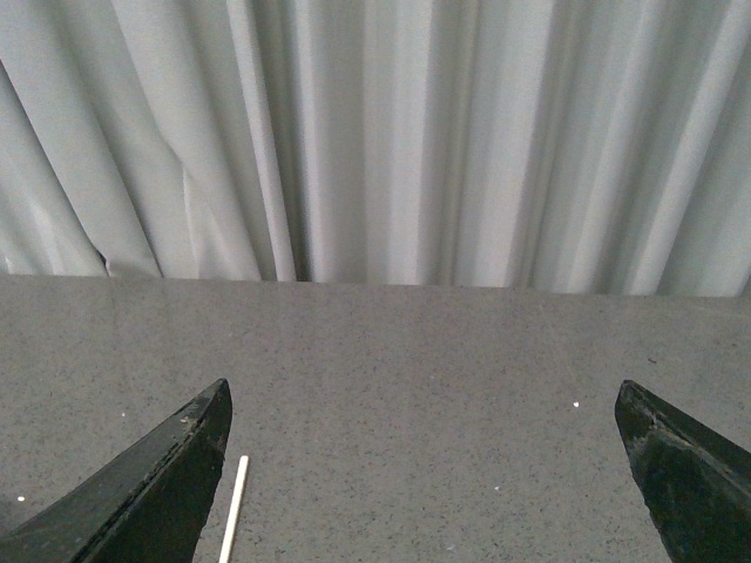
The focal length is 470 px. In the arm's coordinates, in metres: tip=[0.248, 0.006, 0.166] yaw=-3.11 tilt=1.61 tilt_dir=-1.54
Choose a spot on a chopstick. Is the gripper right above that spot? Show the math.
Chopstick: pixel (232, 511)
Spot straight below the gripper: below the picture
Gap right in the picture ≈ -0.131 m
Gap up in the picture ≈ 0.170 m
Picture right, in the arm's axes = (cos(yaw), sin(yaw)) = (cos(-3.11), sin(-3.11)) = (-1.000, -0.032)
Picture up, in the arm's axes = (-sin(yaw), cos(yaw)) = (0.032, -1.000)
Move = gap right × picture right + gap up × picture up = -0.131 × (-1.000, -0.032) + 0.170 × (0.032, -1.000) = (0.136, -0.166) m
New position = tip + move = (0.248, 0.006) + (0.136, -0.166) = (0.384, -0.160) m
Distance to move = √(0.136² + (-0.166)²) = 0.215 m
Lined up (within 0.02 m)? 0.215 ≥ 0.02, so no
